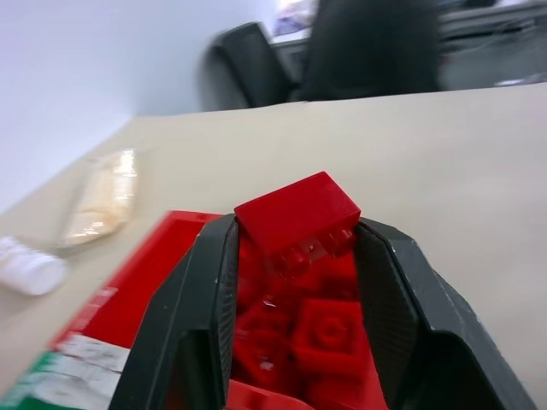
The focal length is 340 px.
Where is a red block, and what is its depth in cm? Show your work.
Pixel: (304, 221)
Opposite edges: (256, 244), (354, 203)
Size in pixels = sqrt((354 - 256)^2 + (244 - 203)^2) = 106 px
Physical size: about 3.1 cm
Distance = focal length * physical size / size in pixels = 340 * 3.1 / 106 = 9.9 cm
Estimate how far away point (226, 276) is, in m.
0.072
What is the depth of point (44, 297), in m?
0.345
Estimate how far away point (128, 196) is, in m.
0.457
